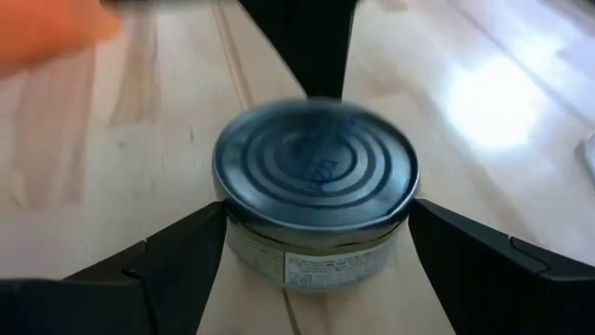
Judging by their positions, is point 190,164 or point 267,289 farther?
point 190,164

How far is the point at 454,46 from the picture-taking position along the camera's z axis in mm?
243

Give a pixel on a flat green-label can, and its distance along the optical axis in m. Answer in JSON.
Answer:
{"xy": [316, 201], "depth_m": 0.101}

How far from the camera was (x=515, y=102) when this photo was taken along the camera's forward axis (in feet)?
0.69

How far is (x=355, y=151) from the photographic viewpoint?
115 millimetres

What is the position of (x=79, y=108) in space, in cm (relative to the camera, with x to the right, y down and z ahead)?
(-13.8, -3.8, 19.2)

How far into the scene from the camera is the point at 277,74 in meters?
0.22

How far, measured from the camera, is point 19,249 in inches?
5.54

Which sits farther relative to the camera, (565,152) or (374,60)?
(374,60)

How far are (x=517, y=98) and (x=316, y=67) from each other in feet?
0.54

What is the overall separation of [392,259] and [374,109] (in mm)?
100

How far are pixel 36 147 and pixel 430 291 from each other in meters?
0.23

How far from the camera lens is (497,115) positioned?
0.20 meters

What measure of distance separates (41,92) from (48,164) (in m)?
0.07

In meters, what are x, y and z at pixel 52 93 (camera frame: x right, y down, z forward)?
(-0.160, -0.049, 0.199)

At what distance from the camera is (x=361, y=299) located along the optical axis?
0.14 meters

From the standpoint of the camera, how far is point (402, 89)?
213 millimetres

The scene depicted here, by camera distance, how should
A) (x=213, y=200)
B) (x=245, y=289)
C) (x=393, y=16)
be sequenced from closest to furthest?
(x=245, y=289) < (x=213, y=200) < (x=393, y=16)
